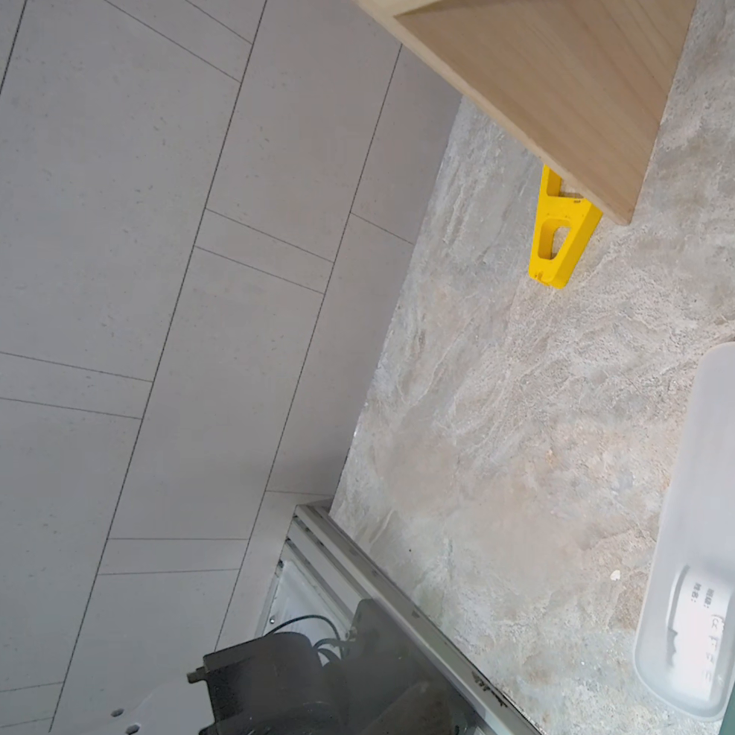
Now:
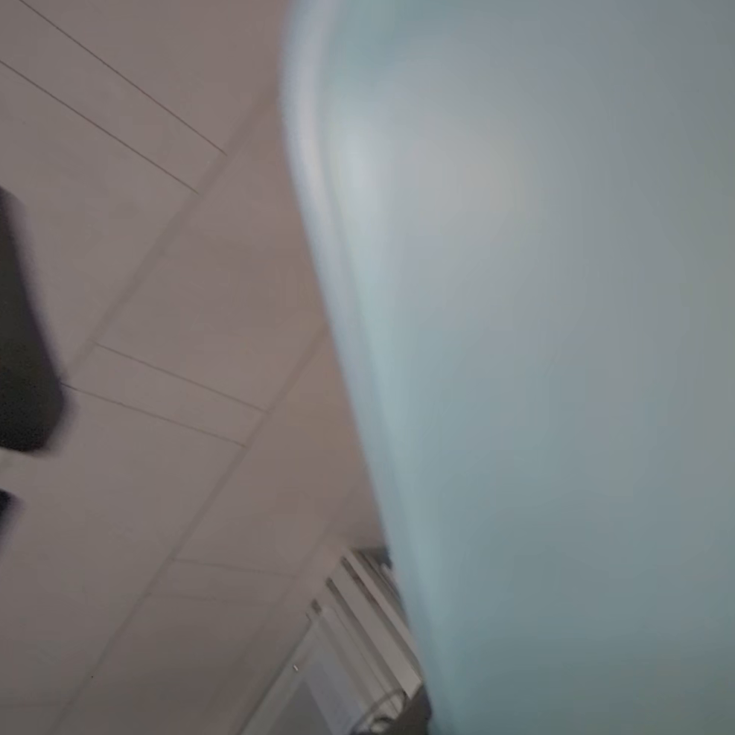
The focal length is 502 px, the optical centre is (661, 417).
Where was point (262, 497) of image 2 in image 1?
[183, 462]
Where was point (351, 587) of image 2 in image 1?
[303, 538]
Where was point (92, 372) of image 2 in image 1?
out of view
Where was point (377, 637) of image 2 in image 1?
[328, 569]
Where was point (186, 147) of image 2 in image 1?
out of view
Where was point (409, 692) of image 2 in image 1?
[357, 608]
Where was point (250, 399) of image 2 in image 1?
[128, 367]
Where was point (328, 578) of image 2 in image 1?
[286, 536]
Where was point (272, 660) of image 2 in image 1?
[258, 616]
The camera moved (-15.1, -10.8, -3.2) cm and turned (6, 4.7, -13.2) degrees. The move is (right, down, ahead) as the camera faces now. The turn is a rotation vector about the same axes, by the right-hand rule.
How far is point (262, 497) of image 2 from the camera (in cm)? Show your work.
Match in image 1: (183, 462)
Lens distortion: small
With the camera's turn undone = (183, 462) rotated by (-6, -4.7, 13.2) degrees = (92, 395)
Parallax in x = 92 - 262 = -170 px
Pixels from centre = 92 - 661 = -569 px
Depth = (focal length * move right - pixels from centre * move ahead) / parallax = (502 * (-15.1) - (-569) * (-3.2)) / (-170) = (-7580.2 - 1820.8) / (-170) = -9401 / (-170) = 55.3 cm
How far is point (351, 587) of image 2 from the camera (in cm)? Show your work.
Match in image 1: (303, 538)
Lens distortion: small, but non-square pixels can throw off triangulation
Depth by eye ≈ 62.3 cm
